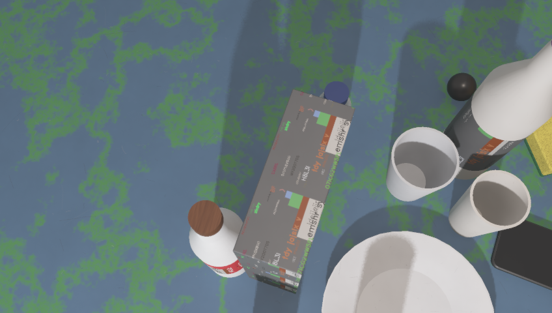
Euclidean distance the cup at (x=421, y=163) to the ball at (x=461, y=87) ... 12.2cm
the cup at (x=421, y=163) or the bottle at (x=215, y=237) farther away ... the cup
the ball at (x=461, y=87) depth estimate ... 70.7cm
